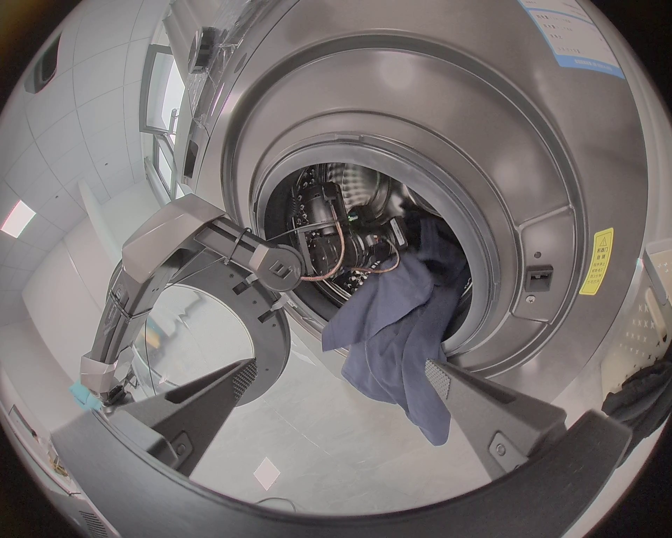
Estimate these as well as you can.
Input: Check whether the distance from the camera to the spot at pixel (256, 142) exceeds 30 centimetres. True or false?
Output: False.
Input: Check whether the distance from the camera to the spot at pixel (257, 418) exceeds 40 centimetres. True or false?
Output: True.
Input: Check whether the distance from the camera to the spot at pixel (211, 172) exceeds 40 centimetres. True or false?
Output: False.
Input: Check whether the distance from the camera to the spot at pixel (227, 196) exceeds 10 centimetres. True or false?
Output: True.
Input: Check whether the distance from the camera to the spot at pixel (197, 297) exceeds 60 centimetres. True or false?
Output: False.
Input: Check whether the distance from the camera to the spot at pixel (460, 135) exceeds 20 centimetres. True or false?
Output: False.
